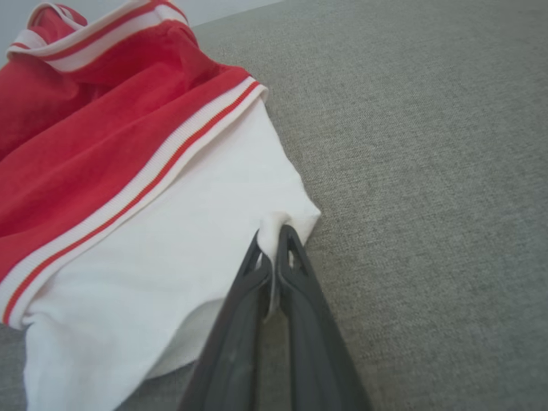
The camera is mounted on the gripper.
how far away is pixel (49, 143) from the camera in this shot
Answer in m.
0.134

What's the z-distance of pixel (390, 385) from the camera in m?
0.079

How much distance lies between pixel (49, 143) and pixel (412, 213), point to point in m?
0.164

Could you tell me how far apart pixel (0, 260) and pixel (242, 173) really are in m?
0.101

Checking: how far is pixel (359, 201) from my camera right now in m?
0.107

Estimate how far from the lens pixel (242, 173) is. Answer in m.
0.119

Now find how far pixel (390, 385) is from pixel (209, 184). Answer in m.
0.095

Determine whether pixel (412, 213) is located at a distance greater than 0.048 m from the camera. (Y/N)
Y

